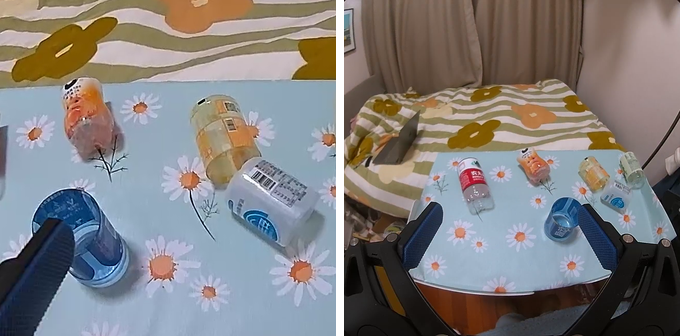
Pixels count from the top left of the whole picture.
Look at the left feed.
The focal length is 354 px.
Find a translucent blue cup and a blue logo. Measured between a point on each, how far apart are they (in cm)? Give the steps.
Translucent blue cup: at (83, 237), depth ≈ 25.9 cm
Blue logo: at (261, 225), depth ≈ 31.1 cm
Offset in the image plane ≈ 14.8 cm
Depth offset = 31.1 − 25.9 = 5.2 cm
Straight-line distance = √(offset in the image plane² + depth offset²) = √(14.8² + 5.2²) = 15.7 cm
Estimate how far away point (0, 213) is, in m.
0.356
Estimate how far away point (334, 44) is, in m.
0.656
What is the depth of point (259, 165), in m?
0.329
